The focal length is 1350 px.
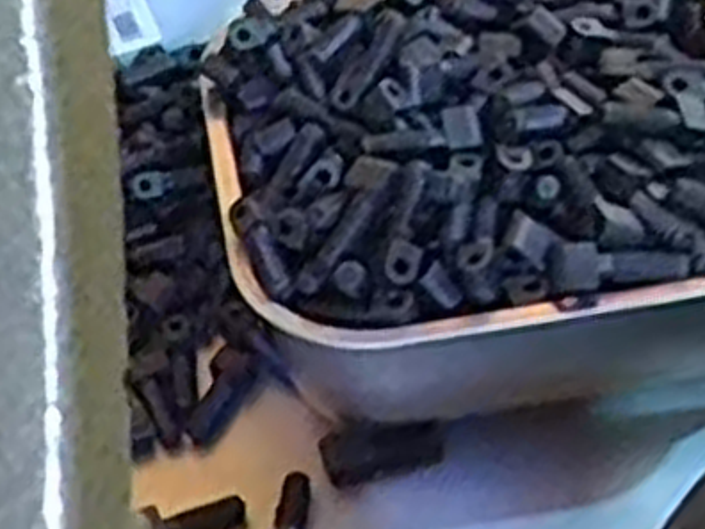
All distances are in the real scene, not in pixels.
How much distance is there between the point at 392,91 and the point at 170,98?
0.131 m

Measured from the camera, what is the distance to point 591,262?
1.238 ft

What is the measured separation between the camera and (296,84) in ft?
1.446

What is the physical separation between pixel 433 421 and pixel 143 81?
19.8cm

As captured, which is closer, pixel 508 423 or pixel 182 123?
pixel 508 423

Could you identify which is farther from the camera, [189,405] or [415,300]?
[189,405]

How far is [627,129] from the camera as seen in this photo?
41.2cm

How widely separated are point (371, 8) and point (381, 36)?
0.112ft

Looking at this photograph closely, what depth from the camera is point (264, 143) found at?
432 mm

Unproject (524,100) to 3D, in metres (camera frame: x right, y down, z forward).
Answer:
(0.051, -0.050, 0.419)

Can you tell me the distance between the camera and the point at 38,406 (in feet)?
0.387

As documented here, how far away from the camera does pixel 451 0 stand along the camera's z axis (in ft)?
1.506

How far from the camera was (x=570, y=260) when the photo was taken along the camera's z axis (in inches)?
14.92

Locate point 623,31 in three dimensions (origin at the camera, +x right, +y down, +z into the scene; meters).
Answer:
(0.086, -0.075, 0.452)

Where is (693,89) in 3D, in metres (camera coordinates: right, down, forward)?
(0.100, -0.053, 0.425)

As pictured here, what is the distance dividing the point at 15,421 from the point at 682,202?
0.980 ft

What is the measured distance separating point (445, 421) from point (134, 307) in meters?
0.111

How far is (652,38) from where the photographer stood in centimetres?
45.0

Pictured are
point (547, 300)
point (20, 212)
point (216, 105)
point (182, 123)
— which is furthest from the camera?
point (182, 123)

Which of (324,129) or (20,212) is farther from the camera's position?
(324,129)

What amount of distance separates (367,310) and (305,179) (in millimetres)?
49

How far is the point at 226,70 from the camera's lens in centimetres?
45.5

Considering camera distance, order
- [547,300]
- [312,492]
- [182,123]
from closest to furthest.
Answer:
[547,300] → [312,492] → [182,123]
